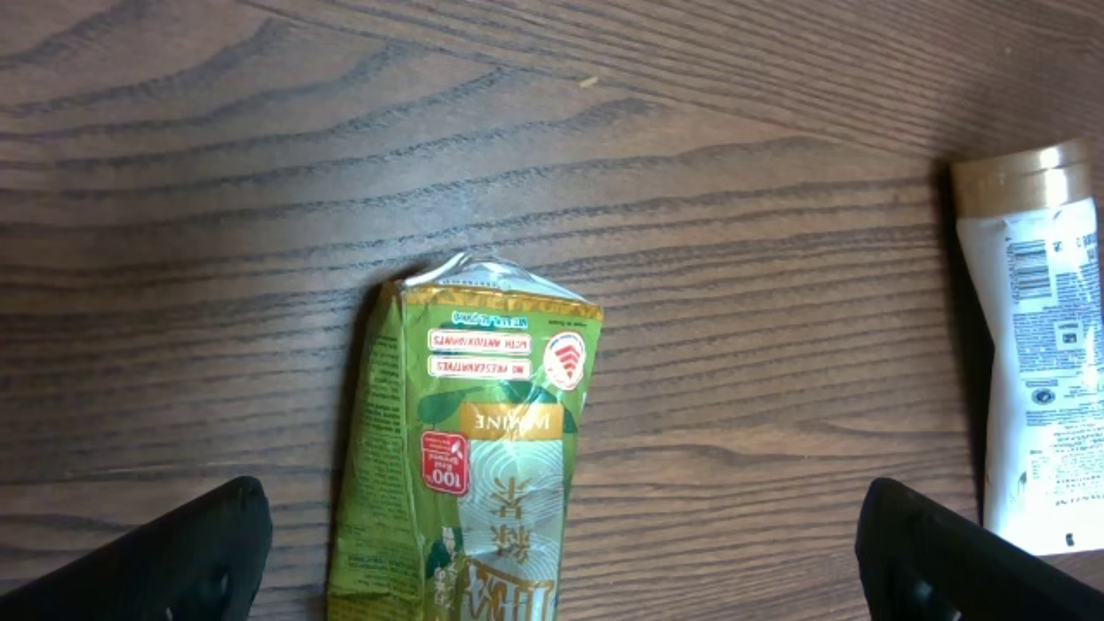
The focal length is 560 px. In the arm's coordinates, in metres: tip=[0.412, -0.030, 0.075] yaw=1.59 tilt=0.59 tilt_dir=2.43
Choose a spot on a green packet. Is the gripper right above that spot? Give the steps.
Green packet: at (480, 345)
Where the gripper would land: (482, 452)
Offset right in the image ≈ 0.000 m
Offset up in the image ≈ 0.025 m
Image right, in the arm's axes = (cos(yaw), sin(yaw)) = (cos(1.59), sin(1.59)) = (-0.019, 1.000)
Image up, in the arm's axes = (-sin(yaw), cos(yaw)) = (-1.000, -0.019)
Move = offset right * image right + offset up * image up = 0.000 * (-0.019, 1.000) + 0.025 * (-1.000, -0.019) = (-0.025, 0.000) m
Target = tip + move = (0.412, -0.030) + (-0.025, 0.000) = (0.387, -0.030) m
Distance to move = sqrt((-0.025)^2 + 0.000^2) = 0.025 m
Lined up (within 0.02 m)? 0.025 >= 0.02, so no
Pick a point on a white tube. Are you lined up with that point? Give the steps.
White tube: at (1022, 192)
Where the gripper would land: (482, 452)
Offset right in the image ≈ 0.258 m
Offset up in the image ≈ 0.086 m
Image right, in the arm's axes = (cos(yaw), sin(yaw)) = (cos(1.59), sin(1.59)) = (-0.019, 1.000)
Image up, in the arm's axes = (-sin(yaw), cos(yaw)) = (-1.000, -0.019)
Move = offset right * image right + offset up * image up = 0.258 * (-0.019, 1.000) + 0.086 * (-1.000, -0.019) = (-0.091, 0.256) m
Target = tip + move = (0.412, -0.030) + (-0.091, 0.256) = (0.321, 0.226) m
Distance to move = sqrt((-0.091)^2 + 0.256^2) = 0.272 m
Lined up (within 0.02 m)? 0.272 >= 0.02, so no
